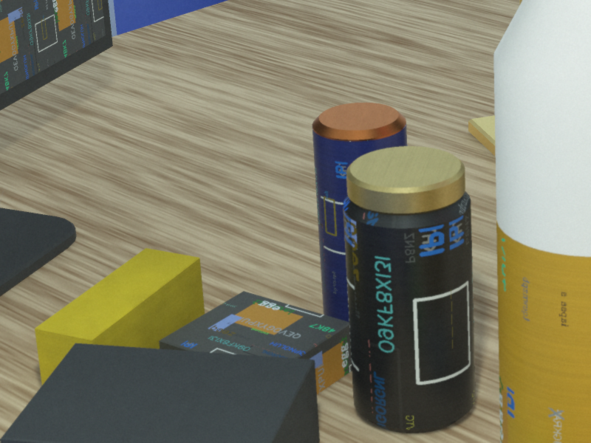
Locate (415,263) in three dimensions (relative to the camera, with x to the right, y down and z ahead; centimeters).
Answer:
(6.0, 2.1, 91.7)

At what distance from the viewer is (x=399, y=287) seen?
923 mm

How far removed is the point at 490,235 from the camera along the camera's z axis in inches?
46.85

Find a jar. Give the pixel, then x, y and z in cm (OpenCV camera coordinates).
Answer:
[410, 288], at (5.8, 3.4, 92.2)

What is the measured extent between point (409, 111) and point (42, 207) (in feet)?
1.010

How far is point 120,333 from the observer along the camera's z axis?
1006 mm

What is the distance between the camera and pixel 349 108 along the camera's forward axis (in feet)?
3.403

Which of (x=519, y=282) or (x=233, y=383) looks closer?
(x=519, y=282)

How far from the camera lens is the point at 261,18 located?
1660mm

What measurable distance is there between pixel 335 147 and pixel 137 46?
62.9 cm

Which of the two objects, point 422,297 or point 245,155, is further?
point 245,155

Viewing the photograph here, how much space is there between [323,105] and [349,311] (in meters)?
0.499

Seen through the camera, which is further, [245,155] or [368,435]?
[245,155]

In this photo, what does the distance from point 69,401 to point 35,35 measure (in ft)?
1.426

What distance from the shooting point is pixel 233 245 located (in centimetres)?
120.0

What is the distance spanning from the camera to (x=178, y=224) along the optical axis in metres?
1.238

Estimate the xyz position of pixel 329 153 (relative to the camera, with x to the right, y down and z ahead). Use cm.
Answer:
(1.9, -3.8, 101.2)

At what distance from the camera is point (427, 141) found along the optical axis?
1.351 meters
